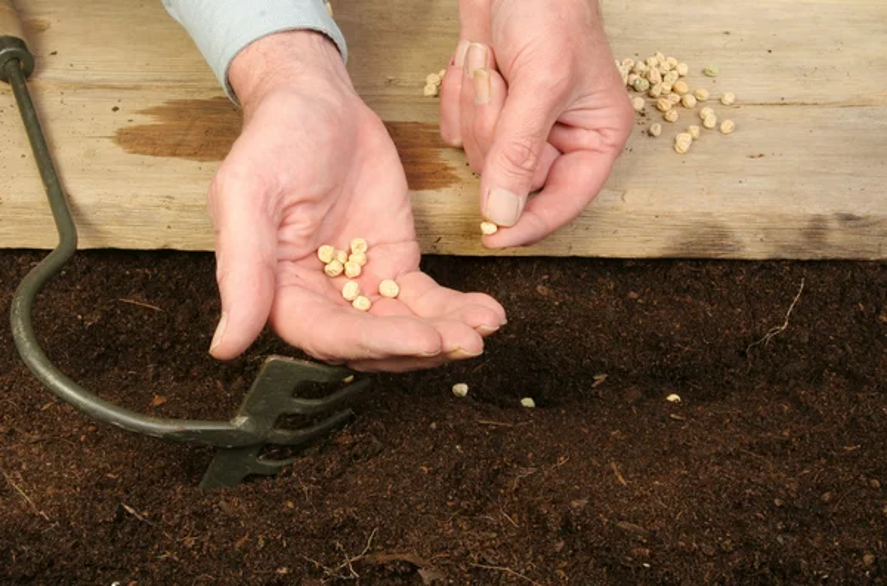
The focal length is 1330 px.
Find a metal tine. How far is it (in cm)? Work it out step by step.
Position in the image: (308, 431)
Opposite edges: (269, 443), (352, 416)
Span in pixels = sqrt((352 - 269)^2 + (443 - 416)^2) = 87 px
Real span: about 4.5 cm
Distance from the camera = focal length * real span / span in pixels = 1330 * 4.5 / 87 = 68.8 cm
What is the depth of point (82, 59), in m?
0.846
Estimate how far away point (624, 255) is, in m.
0.818
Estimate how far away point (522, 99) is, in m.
0.700
